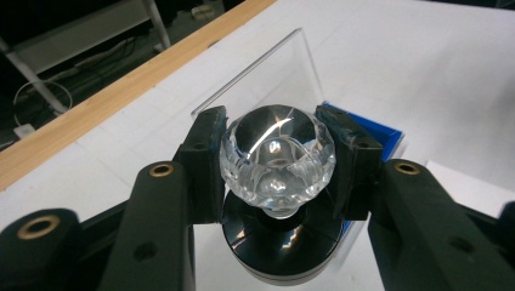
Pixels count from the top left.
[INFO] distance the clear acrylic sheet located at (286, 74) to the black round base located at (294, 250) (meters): 0.172
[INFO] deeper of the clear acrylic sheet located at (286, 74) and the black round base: clear acrylic sheet
